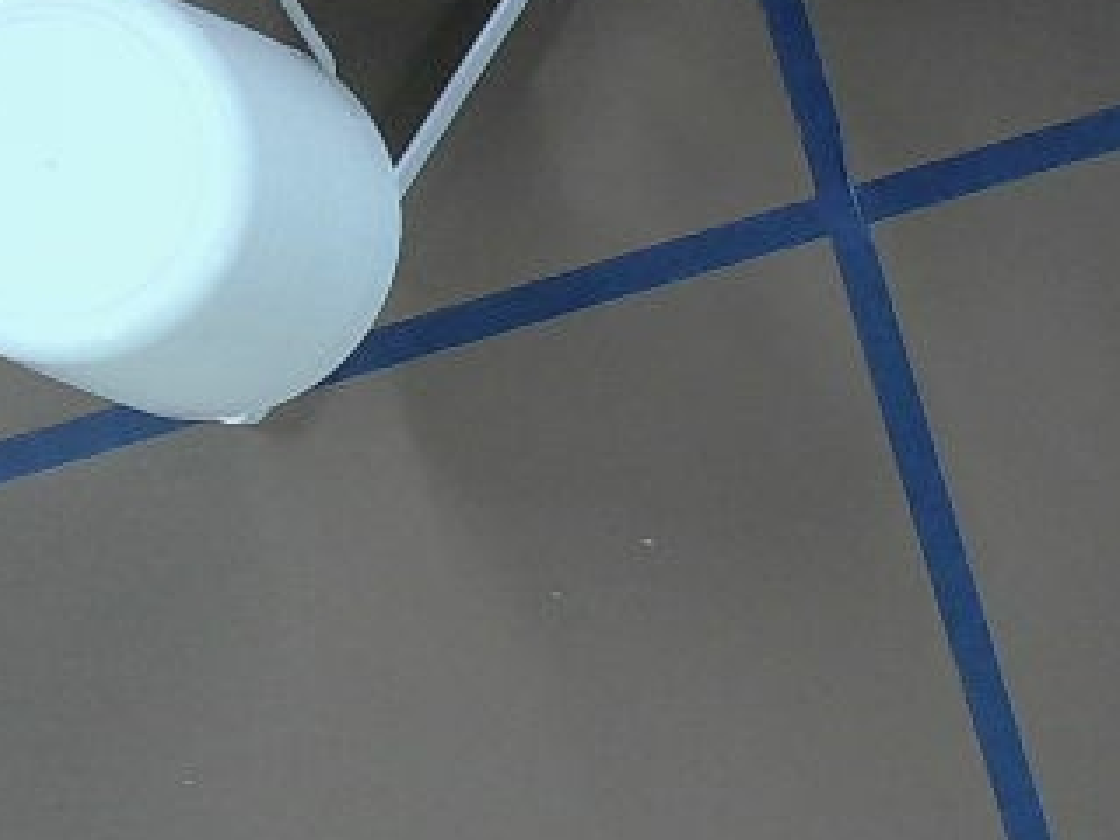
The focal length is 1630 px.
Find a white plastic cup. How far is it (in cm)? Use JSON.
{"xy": [127, 190], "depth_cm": 23.5}
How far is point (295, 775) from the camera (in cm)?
39.7
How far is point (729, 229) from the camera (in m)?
0.393
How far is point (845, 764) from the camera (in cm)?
39.1
